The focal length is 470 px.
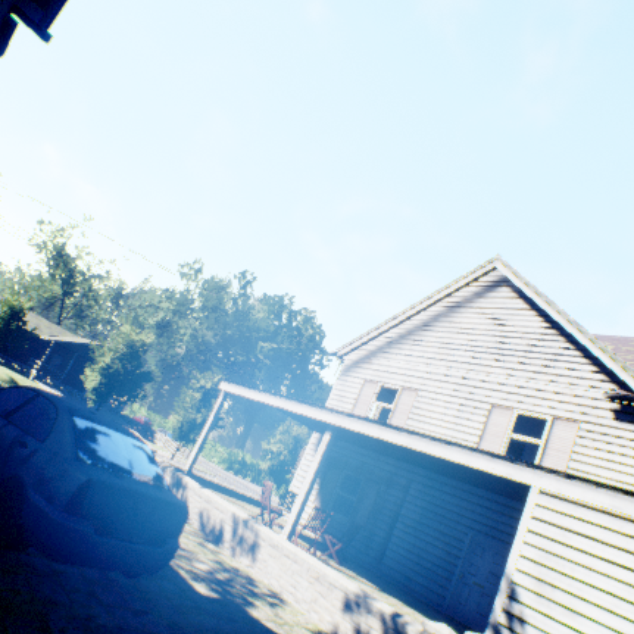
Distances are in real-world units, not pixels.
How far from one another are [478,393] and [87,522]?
13.3m

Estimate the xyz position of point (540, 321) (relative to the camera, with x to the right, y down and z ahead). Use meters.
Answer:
(6.92, 0.21, 15.59)

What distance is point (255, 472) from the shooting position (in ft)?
222

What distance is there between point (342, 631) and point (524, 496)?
6643mm

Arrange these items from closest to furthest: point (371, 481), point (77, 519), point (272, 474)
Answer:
point (77, 519) → point (371, 481) → point (272, 474)

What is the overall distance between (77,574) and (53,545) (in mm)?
974

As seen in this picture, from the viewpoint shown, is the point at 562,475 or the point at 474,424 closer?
the point at 562,475

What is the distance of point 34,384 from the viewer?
39.5 m

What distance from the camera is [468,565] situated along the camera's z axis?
1300 centimetres

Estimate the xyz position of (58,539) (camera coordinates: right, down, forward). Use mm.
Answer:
(-2508, 2160, 4188)

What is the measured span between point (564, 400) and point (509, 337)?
2.75 metres

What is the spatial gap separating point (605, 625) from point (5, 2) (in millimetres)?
12730

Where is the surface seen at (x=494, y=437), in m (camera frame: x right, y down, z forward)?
(5.22, 3.63, 14.37)

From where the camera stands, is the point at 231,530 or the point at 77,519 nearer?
the point at 77,519

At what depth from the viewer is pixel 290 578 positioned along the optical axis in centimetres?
837

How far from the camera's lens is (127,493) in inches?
186

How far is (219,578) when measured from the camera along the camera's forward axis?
739cm

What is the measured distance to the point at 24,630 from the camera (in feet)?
11.0

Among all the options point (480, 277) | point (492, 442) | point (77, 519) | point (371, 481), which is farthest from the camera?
point (480, 277)

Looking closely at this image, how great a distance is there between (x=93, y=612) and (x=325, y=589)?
4.71 metres

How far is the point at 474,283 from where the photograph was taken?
17928mm

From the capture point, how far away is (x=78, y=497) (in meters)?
4.35

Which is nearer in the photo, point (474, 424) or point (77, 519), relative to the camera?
point (77, 519)
